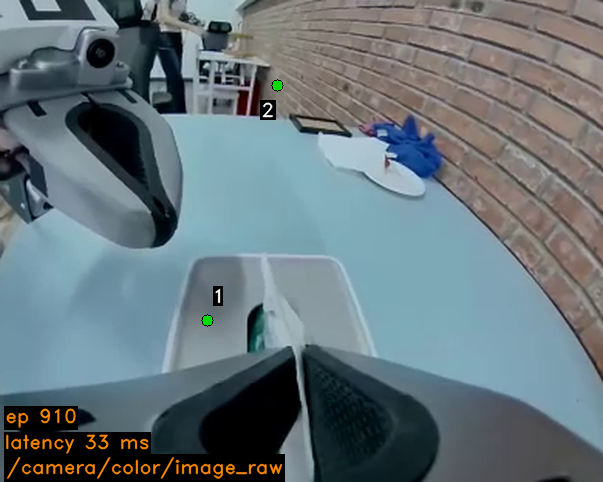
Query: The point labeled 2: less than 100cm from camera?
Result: no
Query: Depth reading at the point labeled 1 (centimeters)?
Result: 13.6cm
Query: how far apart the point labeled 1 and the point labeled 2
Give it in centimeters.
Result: 191.5cm
